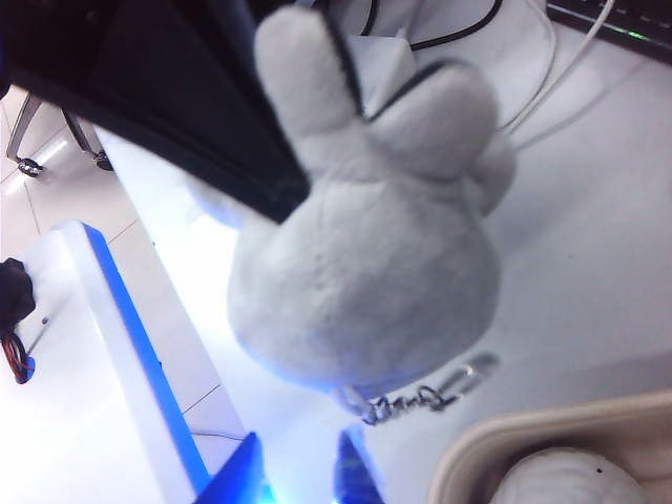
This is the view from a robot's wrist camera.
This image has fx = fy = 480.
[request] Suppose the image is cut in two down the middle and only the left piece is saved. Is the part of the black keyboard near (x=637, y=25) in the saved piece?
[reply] no
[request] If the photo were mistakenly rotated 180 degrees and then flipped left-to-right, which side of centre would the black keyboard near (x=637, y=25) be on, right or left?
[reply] right
